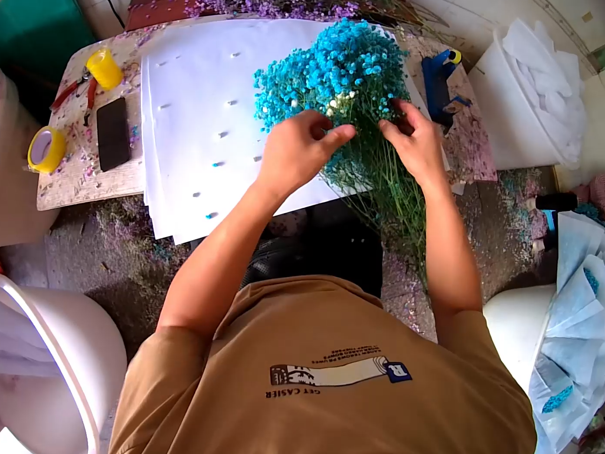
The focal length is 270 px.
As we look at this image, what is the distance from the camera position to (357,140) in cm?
40.7

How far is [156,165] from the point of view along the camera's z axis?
1.407 ft

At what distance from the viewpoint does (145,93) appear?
1.434 feet

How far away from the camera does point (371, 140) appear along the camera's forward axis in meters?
0.400

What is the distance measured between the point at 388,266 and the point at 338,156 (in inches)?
35.30

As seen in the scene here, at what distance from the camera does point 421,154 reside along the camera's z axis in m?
0.341

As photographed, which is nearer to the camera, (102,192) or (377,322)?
(377,322)

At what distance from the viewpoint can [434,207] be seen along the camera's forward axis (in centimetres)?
36.5

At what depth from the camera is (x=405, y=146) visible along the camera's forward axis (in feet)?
1.143

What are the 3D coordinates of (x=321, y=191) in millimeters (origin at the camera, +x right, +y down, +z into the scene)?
(36, -66, 492)

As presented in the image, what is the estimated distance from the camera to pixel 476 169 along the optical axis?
23.87 inches

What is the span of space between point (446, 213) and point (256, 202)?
0.887 feet

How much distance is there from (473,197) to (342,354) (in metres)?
1.531

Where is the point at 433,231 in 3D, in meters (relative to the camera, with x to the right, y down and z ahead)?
(0.204, 0.006, 0.382)

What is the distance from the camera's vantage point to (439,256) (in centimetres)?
37.6

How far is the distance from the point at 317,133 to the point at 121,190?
0.387 meters

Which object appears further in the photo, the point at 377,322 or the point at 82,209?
the point at 82,209

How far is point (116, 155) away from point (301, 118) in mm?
393

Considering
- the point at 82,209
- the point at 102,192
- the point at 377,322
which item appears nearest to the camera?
the point at 377,322

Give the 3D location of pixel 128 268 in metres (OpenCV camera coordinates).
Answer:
(-0.760, 0.177, 0.983)

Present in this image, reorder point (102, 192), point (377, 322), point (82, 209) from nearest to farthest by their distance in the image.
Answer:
point (377, 322)
point (102, 192)
point (82, 209)

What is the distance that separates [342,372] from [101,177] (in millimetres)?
548
